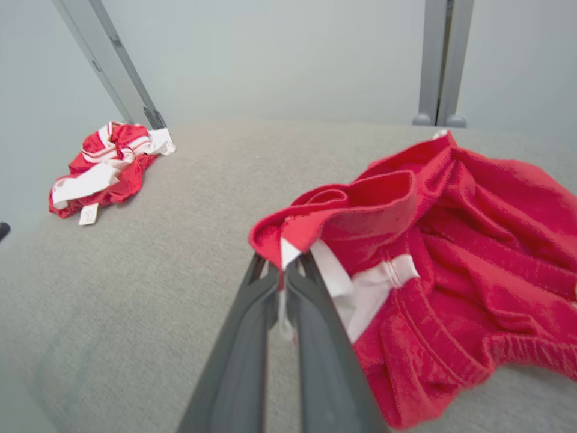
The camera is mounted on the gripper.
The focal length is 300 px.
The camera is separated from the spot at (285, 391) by 20.8 centimeters.
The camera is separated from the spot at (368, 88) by 69.8 centimeters.
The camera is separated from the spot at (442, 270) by 22.1 centimeters.
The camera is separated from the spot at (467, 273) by 20.7 centimeters.
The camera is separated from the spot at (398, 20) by 58.0 centimeters.
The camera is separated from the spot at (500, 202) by 21.3 centimeters.
